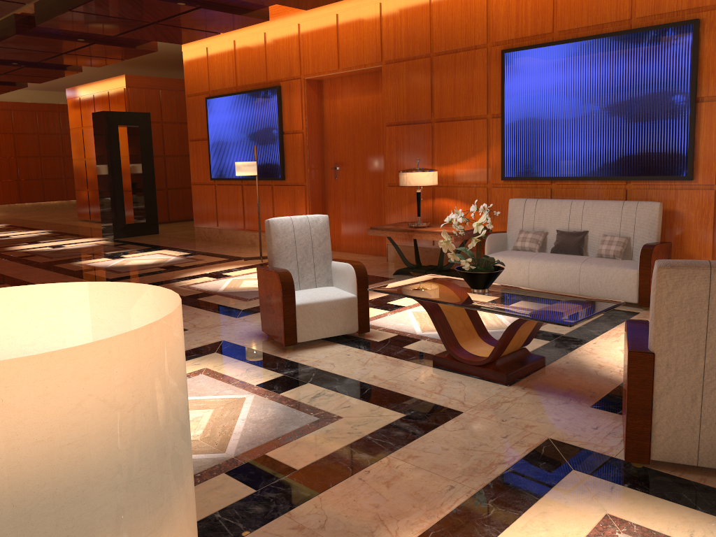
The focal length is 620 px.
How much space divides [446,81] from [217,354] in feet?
14.9

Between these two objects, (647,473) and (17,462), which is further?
(647,473)

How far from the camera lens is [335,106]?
30.7ft

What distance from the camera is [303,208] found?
9.57 metres

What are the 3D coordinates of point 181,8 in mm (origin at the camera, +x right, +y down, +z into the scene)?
(-2119, -2829, 7437)

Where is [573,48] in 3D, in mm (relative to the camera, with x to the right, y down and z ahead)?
(2213, -2008, 6377)

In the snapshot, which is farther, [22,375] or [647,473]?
[647,473]

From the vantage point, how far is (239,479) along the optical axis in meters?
2.79

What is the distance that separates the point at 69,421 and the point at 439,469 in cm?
257

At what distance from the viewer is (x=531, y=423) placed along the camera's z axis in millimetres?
3285

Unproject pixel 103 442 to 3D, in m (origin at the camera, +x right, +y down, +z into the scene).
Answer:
(-0.21, 0.17, 0.52)

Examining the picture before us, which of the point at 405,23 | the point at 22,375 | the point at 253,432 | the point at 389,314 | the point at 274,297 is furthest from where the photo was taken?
the point at 405,23

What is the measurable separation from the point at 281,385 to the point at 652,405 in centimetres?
218

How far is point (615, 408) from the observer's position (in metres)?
3.44

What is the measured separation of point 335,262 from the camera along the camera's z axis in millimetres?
5170

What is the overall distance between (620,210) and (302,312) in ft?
11.1

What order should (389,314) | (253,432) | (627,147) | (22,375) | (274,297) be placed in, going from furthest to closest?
1. (627,147)
2. (389,314)
3. (274,297)
4. (253,432)
5. (22,375)

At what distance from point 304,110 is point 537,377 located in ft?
21.0

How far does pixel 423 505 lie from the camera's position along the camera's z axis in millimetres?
2537

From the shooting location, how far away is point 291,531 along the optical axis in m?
2.39

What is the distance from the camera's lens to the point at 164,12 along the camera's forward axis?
25.1ft

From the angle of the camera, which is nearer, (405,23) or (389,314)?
(389,314)

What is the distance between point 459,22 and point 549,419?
5.34 metres
